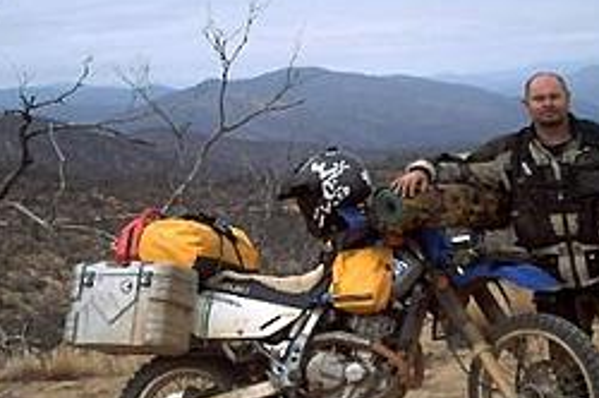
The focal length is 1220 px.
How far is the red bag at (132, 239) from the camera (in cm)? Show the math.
Edge pixels: (149, 209), (119, 263)
True size ≈ 30.0 cm
Size in the image = √((149 - 119)² + (263 - 209)²) = 62 px
Depth = focal length × true size / size in the image = 1220 × 30.0 / 62 = 590.3 cm
